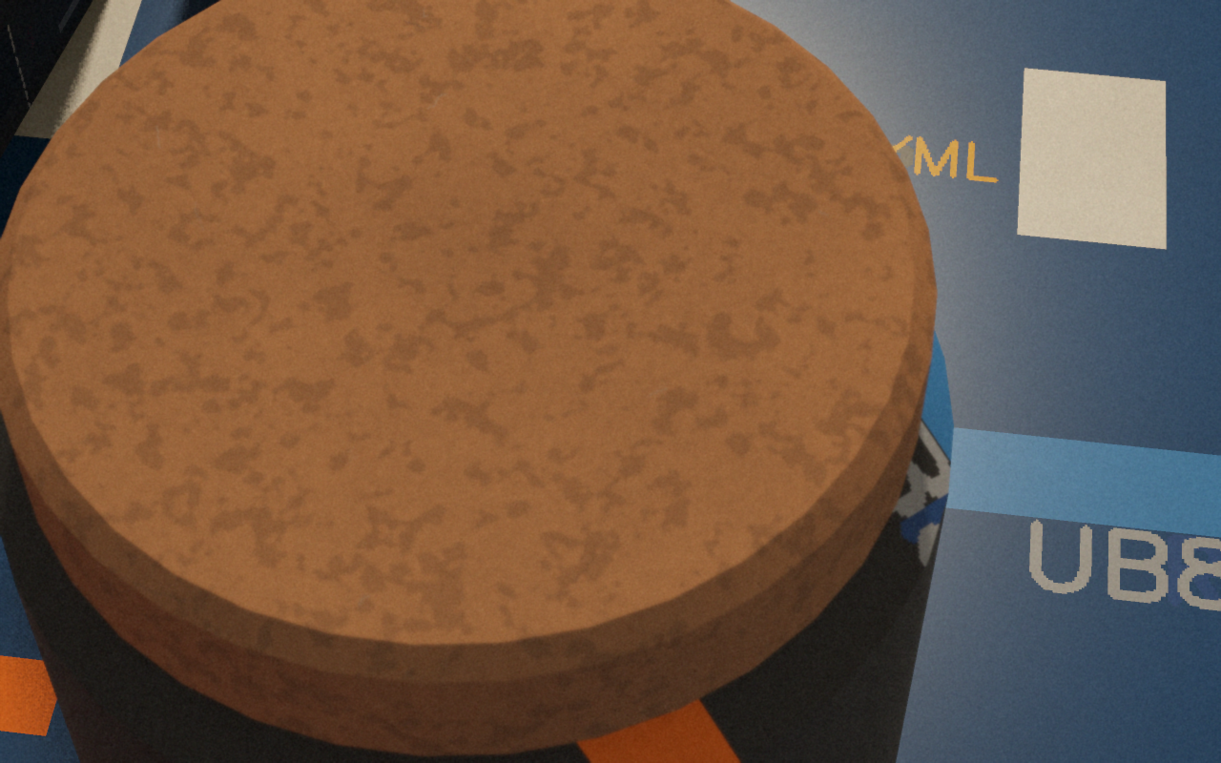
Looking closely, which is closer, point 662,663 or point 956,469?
point 662,663

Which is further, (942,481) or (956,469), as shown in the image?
(956,469)

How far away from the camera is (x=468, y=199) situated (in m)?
0.202

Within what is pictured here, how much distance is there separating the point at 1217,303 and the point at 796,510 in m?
0.223

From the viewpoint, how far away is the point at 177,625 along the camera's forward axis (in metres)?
0.182

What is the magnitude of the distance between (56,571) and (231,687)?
0.024m

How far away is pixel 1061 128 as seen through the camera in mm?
412

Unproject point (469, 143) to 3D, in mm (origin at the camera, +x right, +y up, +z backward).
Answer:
(-12, 20, -205)

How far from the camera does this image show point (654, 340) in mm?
193

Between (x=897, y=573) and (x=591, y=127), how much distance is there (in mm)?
45

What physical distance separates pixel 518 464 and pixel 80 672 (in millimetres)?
41

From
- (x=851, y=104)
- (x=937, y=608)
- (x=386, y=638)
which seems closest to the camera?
(x=386, y=638)

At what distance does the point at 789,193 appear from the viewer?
20.2 cm

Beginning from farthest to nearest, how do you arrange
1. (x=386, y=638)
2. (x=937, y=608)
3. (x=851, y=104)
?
1. (x=937, y=608)
2. (x=851, y=104)
3. (x=386, y=638)

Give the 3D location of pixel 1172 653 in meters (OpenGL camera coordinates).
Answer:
(0.080, -0.039, -0.352)

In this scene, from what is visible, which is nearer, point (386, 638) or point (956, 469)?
point (386, 638)

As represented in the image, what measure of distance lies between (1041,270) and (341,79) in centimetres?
20.6

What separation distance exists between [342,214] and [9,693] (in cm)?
17.0

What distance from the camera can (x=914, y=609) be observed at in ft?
0.683

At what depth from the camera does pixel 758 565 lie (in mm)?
182

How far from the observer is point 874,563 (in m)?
0.201

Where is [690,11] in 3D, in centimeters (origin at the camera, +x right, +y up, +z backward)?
(0.7, 3.2, -21.5)

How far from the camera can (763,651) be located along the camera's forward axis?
0.622 ft
